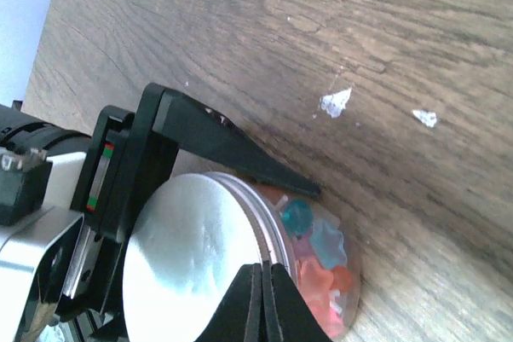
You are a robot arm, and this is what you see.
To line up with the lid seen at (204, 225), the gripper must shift left.
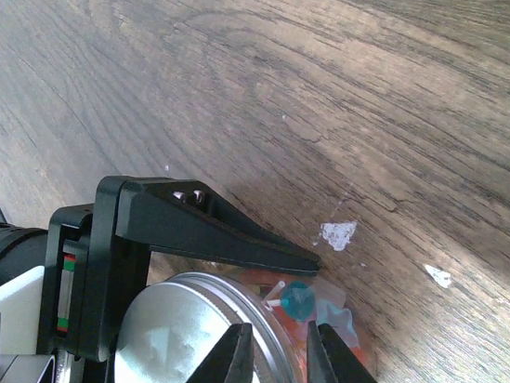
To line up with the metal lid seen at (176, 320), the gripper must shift left.
